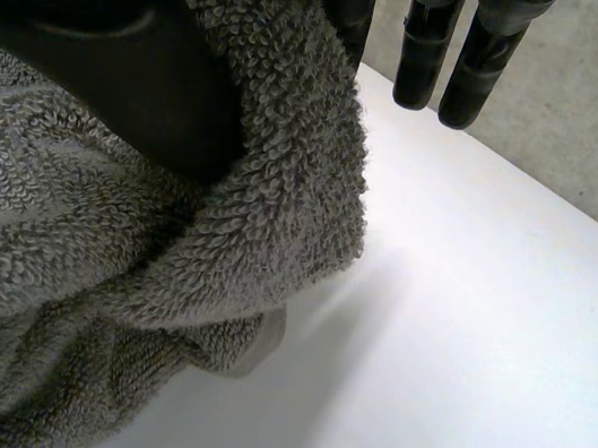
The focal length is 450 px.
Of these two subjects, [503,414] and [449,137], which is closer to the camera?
[503,414]

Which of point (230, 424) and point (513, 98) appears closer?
point (230, 424)

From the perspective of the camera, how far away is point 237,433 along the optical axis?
0.274m

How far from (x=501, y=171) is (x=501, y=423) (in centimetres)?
36.4

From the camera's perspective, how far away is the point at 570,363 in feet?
1.259

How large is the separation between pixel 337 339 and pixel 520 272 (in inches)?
8.69

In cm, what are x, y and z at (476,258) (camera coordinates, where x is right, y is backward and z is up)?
(17.2, -43.8, -3.3)

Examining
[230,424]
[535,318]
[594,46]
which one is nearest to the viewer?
[230,424]

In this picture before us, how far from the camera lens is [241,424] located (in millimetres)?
278

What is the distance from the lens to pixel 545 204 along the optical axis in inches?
22.54

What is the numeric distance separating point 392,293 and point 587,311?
21.0 centimetres

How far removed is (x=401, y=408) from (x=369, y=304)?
3.38 inches

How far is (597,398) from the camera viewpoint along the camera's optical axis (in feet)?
1.208

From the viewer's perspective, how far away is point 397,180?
1.565 ft

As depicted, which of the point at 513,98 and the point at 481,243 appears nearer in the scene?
the point at 481,243

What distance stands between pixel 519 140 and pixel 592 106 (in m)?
0.090

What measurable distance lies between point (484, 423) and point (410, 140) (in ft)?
1.107

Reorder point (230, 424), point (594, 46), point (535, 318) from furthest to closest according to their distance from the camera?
1. point (594, 46)
2. point (535, 318)
3. point (230, 424)

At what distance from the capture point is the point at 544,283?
44.6cm

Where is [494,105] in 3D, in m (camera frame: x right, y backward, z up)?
(0.269, -0.619, 0.163)

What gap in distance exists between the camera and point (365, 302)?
37.1cm

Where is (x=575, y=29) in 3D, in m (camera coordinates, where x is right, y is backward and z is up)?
(0.335, -0.545, 0.235)

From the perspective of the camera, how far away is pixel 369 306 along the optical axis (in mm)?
369
